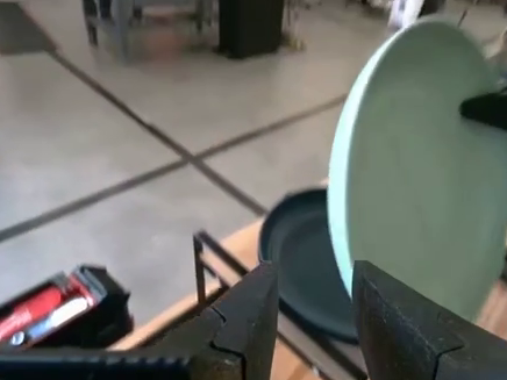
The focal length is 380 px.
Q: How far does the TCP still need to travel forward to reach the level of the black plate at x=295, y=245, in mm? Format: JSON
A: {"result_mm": 252}
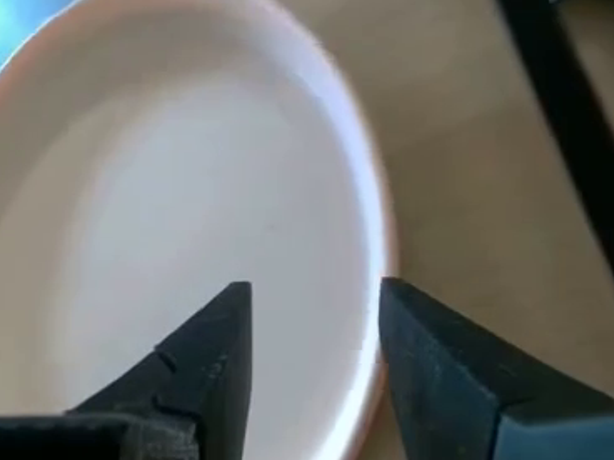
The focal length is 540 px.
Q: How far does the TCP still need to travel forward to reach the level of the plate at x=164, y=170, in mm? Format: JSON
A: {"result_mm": 93}
